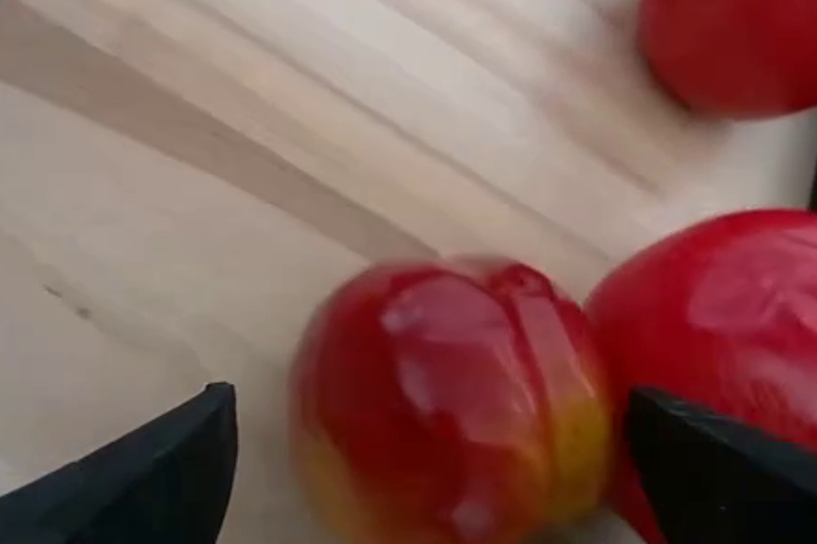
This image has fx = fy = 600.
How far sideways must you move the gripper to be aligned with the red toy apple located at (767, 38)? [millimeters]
right: 97
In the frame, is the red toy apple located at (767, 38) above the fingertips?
yes
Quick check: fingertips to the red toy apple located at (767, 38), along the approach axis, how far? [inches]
3.5
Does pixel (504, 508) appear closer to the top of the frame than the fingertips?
no
